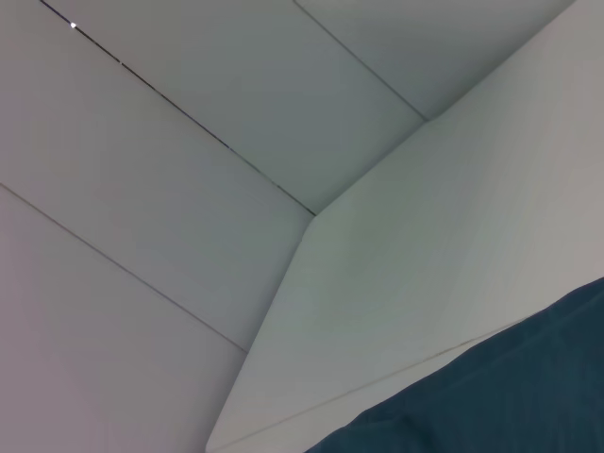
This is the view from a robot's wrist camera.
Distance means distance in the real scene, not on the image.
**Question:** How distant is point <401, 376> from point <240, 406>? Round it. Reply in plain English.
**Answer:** In the real scene, point <240, 406> and point <401, 376> are separated by 0.44 m, point to point.

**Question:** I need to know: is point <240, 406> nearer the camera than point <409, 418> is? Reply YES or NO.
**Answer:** NO

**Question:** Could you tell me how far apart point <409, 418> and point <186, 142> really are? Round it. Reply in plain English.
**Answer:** The distance separating point <409, 418> and point <186, 142> is roughly 0.86 m.

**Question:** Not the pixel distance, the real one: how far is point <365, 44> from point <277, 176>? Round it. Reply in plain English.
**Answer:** The direct distance between point <365, 44> and point <277, 176> works out to 0.41 m.

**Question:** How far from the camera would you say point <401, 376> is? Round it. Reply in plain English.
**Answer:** The estimated depth of point <401, 376> from the camera is 0.58 m.

